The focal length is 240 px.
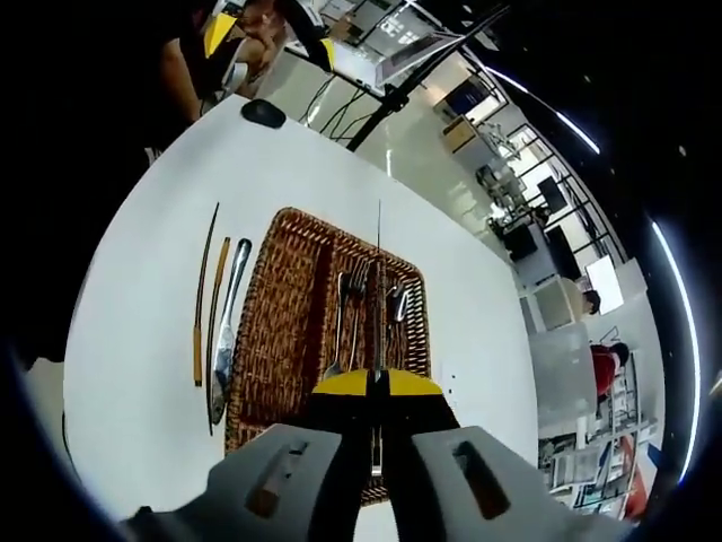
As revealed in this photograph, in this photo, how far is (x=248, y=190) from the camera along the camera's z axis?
1.024 ft

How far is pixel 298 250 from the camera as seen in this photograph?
0.32 metres

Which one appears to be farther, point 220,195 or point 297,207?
point 297,207

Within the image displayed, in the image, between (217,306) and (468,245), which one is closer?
(217,306)

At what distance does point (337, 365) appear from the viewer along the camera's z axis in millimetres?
279

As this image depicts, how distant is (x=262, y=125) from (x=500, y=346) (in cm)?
82.2

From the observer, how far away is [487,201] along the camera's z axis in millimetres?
4723

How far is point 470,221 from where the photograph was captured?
337.9 centimetres

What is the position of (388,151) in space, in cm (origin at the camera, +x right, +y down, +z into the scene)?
(17.4, -137.8, 269.9)

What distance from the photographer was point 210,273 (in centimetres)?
23.2

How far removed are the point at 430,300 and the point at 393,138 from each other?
3134mm

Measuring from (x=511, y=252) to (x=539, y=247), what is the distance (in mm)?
596

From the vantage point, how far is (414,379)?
0.10 meters

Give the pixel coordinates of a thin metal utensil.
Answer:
(379,281)

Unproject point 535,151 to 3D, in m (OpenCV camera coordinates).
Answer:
(4.157, -2.904, 4.632)

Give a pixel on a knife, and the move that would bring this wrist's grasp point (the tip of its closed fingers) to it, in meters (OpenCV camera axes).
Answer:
(228,326), offset (-0.173, 0.014, 0.095)

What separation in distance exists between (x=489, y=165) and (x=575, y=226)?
2.58 metres

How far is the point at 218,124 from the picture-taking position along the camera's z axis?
1.024 feet

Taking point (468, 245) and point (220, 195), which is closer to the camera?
point (220, 195)
